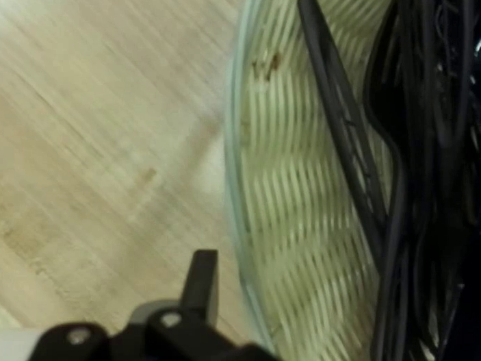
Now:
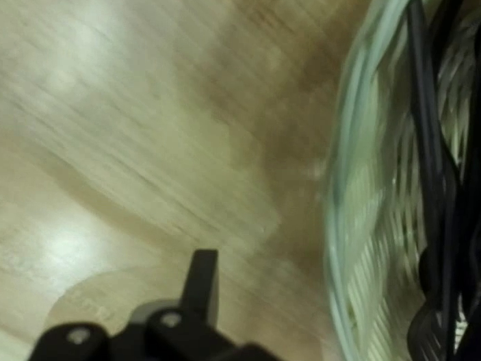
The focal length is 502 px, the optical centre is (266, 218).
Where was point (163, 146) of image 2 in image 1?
[57, 68]
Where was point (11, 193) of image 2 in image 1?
out of view
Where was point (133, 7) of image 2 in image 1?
out of view
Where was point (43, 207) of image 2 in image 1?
out of view
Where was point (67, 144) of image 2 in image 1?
out of view
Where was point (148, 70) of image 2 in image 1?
out of view
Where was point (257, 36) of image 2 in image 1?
out of view
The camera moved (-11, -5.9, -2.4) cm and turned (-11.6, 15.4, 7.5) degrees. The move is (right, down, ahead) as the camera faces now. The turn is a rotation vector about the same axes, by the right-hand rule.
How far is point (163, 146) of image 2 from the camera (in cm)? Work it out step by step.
Same point in image 1: (57, 68)
Lens distortion: small
Without the rotation = (57, 68) rotated by (11.6, -15.4, -7.5) degrees = (-190, -45)
Disparity in x = -190 - 163 = -353 px
Pixels from centre = -190 - 266 = -456 px
Depth = (focal length * move right - pixels from centre * move ahead) / disparity = (502 * (-11) - (-456) * (-2.4)) / (-353) = (-5522 - 1094.4) / (-353) = -6616.4 / (-353) = 18.7 cm
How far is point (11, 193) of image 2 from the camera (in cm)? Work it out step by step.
Same point in image 1: out of view, so can't triangulate
Depth by eye ≈ 18.7 cm
